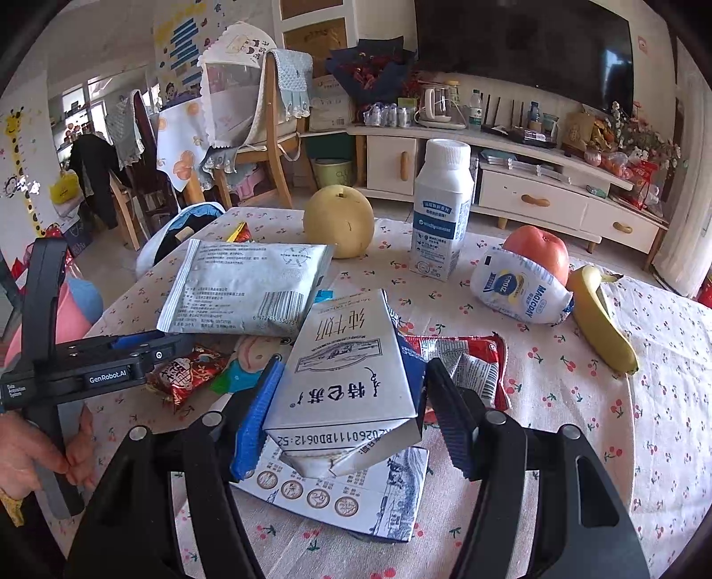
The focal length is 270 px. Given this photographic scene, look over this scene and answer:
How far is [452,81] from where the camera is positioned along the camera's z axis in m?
0.996

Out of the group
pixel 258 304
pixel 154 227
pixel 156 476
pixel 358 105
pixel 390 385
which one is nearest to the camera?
pixel 156 476

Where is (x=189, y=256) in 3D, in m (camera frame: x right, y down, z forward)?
(-0.157, -0.036, 0.219)

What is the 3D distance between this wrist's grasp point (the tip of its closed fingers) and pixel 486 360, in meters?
0.087

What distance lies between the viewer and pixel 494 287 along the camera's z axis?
21.6 centimetres

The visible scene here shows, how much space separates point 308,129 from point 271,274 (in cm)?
146.5

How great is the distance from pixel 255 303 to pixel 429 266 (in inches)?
6.62

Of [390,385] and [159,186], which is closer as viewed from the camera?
[390,385]

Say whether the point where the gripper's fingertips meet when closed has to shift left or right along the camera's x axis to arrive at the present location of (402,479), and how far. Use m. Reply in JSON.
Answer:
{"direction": "right", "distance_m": 0.021}

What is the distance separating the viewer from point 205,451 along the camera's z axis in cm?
5.6

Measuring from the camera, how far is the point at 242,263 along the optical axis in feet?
0.703

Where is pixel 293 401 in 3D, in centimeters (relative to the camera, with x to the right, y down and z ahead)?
(-2.3, 3.8, 9.2)

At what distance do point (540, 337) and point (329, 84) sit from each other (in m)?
1.541

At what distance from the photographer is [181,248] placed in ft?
1.216

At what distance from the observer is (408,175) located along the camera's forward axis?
1185mm

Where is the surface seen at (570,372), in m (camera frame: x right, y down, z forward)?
(0.177, 0.064, 0.171)

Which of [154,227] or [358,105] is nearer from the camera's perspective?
[358,105]

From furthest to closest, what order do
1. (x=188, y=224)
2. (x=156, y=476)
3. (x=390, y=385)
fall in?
(x=188, y=224), (x=390, y=385), (x=156, y=476)

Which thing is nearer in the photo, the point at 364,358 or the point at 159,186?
the point at 364,358

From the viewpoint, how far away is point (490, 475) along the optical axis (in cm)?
4.9

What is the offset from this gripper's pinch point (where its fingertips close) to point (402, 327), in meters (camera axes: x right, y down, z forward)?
(0.036, -0.009, 0.099)

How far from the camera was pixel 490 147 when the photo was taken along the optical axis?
0.980m

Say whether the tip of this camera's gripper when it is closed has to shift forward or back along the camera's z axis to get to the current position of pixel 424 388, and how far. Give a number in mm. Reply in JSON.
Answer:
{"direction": "back", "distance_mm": 31}

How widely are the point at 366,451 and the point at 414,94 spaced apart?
1477mm

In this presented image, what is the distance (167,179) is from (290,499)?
4.904 feet

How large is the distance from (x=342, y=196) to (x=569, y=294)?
0.789 ft

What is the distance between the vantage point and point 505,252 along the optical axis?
20.4 cm
